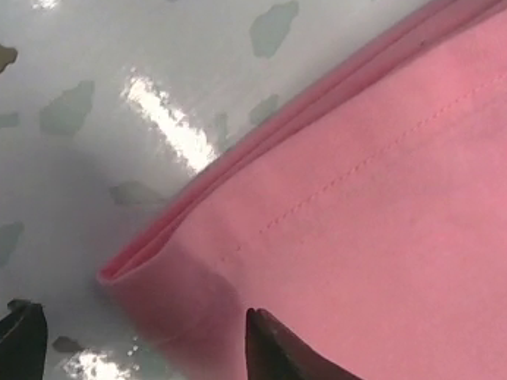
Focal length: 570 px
Determine the left-right offset of the cloth at column 427, row 214 from the fingertips.
Right 8.3 cm.
how far is the cloth at column 427, row 214 in front of gripper along the direction its pointing
3.3 cm.
